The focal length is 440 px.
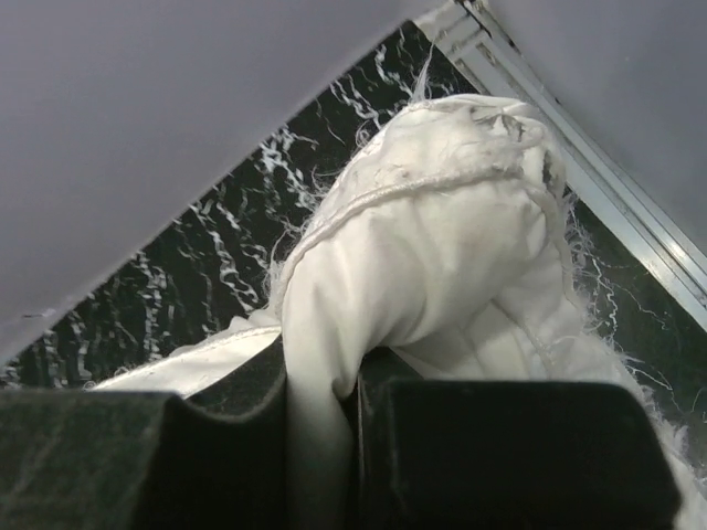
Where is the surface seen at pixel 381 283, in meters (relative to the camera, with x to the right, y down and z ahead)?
(0.006, 0.003, 0.092)

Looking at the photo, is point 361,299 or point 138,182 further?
point 138,182

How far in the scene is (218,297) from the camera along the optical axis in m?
0.57

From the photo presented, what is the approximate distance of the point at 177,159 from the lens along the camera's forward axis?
56.7 cm

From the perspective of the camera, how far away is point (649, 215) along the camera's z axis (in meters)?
0.41

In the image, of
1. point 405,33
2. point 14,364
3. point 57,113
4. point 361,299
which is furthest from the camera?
point 14,364

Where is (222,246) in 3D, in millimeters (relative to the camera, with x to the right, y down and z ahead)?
(-179, -30, 590)

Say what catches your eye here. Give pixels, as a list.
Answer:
- pillow (442,265)

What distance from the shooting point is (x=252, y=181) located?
0.59 meters

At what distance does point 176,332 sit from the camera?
58.8 cm

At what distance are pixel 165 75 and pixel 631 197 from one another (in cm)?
50.1

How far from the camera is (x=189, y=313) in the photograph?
58.7 centimetres

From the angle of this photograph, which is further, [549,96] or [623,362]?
[549,96]

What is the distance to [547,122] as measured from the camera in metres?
0.47

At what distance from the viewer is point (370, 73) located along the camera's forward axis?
0.55 metres

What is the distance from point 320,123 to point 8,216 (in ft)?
1.31

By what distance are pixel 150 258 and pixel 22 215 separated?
0.532 ft

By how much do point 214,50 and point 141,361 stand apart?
417mm
